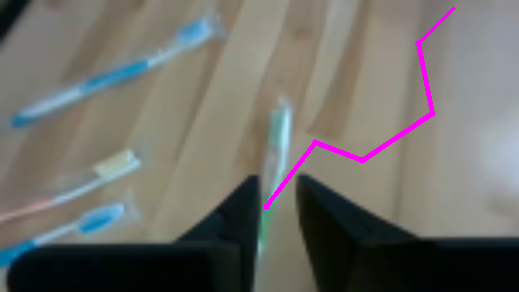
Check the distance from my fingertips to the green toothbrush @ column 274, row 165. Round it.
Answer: ~11 cm
